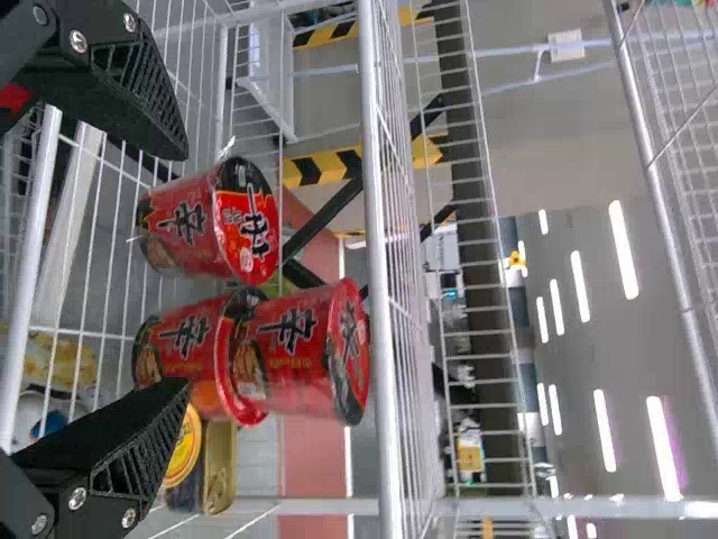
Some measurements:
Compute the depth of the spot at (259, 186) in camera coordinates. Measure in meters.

Close to 0.515 meters.

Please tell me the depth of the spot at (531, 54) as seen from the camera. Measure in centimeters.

Maybe 164.8 centimeters.

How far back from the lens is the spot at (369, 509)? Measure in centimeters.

Its depth is about 46.8 centimeters.

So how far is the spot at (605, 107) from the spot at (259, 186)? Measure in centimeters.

Roughly 146.3 centimeters in a straight line.

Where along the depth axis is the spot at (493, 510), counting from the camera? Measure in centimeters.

Roughly 44.0 centimeters.

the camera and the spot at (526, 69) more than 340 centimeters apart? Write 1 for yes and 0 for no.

0

